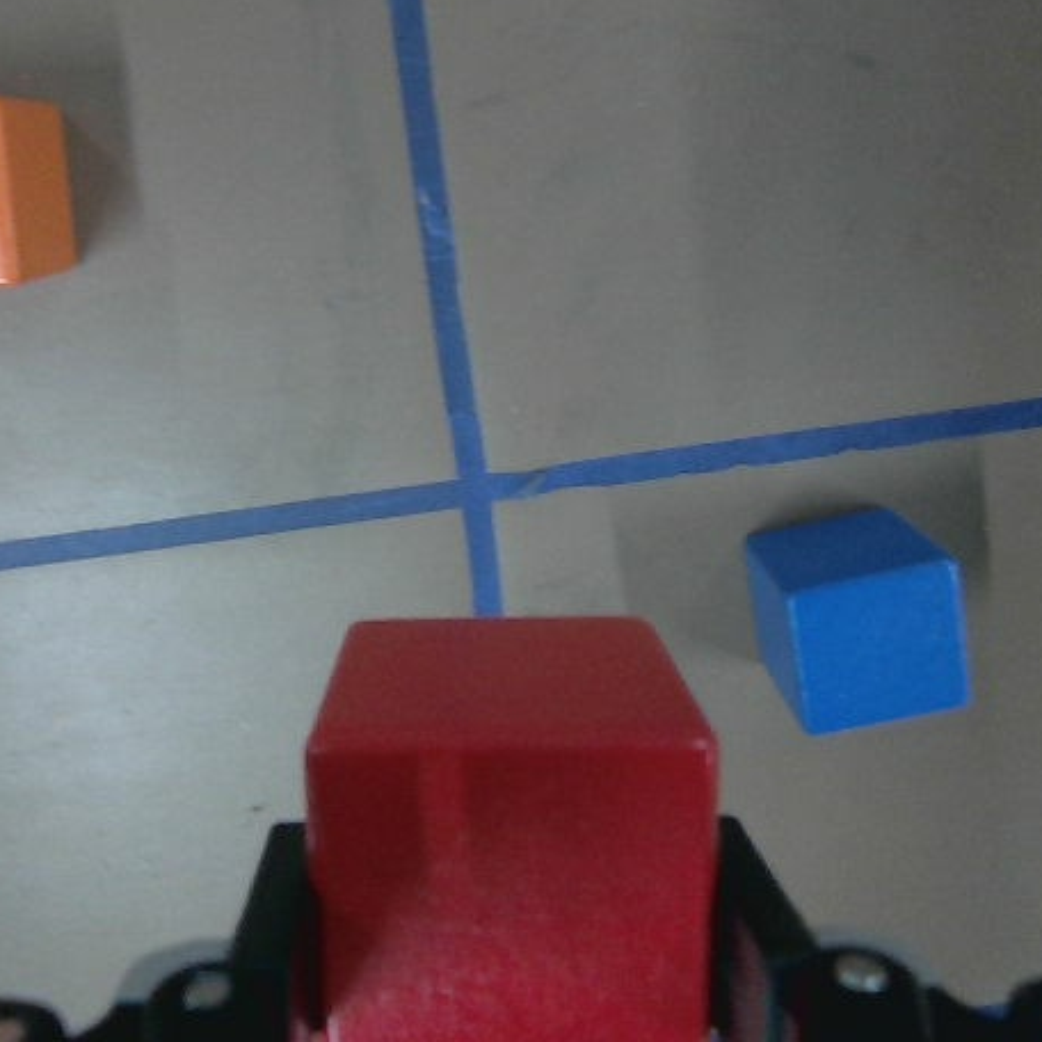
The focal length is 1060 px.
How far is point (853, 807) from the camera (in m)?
0.381
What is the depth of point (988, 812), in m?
0.381
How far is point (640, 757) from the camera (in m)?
0.125
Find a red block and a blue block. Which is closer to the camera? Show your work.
Red block: at (513, 773), depth ≈ 12.6 cm
Blue block: at (858, 595), depth ≈ 30.4 cm
Comparison: 12.6 < 30.4
Closer: red block
